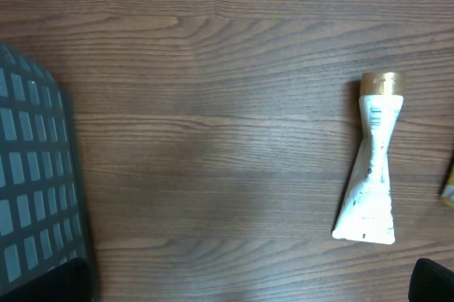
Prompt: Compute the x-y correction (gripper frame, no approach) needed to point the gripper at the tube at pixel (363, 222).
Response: Move 146 mm to the right and 153 mm down.

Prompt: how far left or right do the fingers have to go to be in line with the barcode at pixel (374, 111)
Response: Looks like 143 mm to the right.

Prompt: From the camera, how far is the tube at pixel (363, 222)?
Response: Maybe 376 mm.

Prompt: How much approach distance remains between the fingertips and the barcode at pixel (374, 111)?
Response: Roughly 262 mm ahead of the tips.

